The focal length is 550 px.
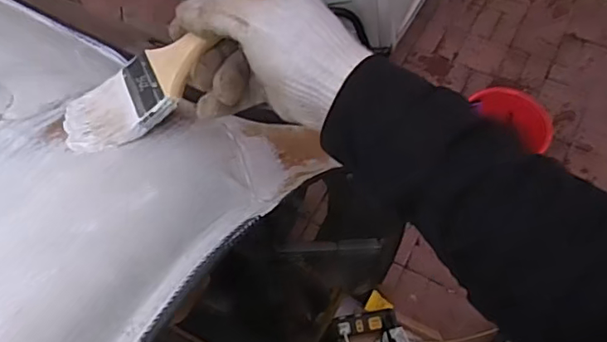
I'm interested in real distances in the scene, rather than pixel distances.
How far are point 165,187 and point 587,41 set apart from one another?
244.6 cm

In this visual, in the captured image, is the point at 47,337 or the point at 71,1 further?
the point at 71,1

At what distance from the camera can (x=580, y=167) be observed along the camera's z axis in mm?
2092

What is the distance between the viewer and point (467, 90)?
2339 mm

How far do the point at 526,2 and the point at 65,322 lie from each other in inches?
102.54

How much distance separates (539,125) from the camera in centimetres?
206.9

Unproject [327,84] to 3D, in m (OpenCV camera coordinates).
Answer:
(0.015, -0.054, 0.343)

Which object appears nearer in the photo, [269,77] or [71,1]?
[269,77]

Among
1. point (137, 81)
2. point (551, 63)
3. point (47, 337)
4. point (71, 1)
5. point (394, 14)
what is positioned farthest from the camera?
point (551, 63)

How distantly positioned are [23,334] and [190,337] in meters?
0.812

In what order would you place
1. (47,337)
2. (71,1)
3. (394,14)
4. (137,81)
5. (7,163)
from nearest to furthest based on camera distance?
(47,337) → (7,163) → (137,81) → (71,1) → (394,14)

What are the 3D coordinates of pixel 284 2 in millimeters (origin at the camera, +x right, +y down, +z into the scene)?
(-11, -108, 351)

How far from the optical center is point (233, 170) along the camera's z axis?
1.452 ft

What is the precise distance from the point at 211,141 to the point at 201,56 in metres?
0.078

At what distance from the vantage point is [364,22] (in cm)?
192.2

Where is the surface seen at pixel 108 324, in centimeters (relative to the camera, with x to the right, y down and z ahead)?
(-12.2, 9.6, 34.9)

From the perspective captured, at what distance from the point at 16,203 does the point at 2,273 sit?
0.045 m

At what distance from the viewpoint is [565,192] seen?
312 millimetres

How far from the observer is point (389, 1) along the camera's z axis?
1.850m

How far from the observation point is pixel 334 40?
0.348m

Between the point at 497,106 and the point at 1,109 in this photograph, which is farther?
the point at 497,106

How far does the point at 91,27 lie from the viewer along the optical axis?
176.3 centimetres

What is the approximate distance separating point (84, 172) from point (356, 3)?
1.608 m
